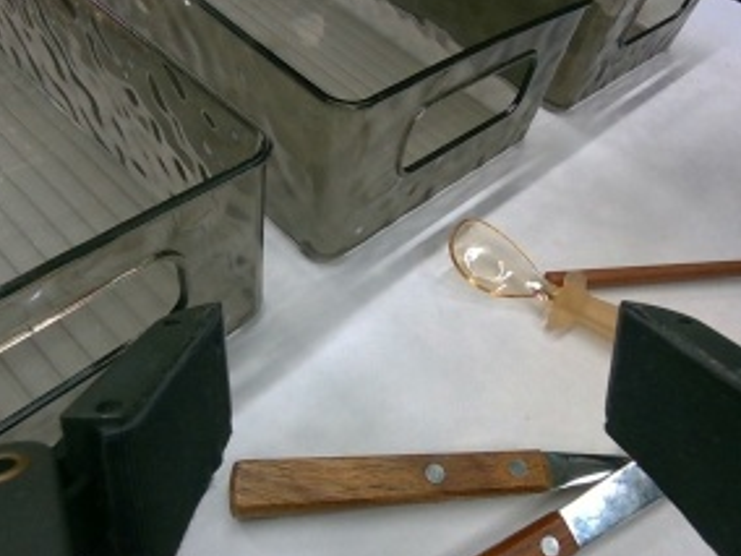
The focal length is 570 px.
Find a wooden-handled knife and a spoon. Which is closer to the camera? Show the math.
Wooden-handled knife: at (277, 486), depth ≈ 16.6 cm
Spoon: at (491, 264), depth ≈ 24.5 cm
Depths: 16.6 < 24.5
Closer to the camera: wooden-handled knife
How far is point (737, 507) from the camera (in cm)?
7.3
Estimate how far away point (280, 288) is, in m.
0.22
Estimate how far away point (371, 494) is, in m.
0.17
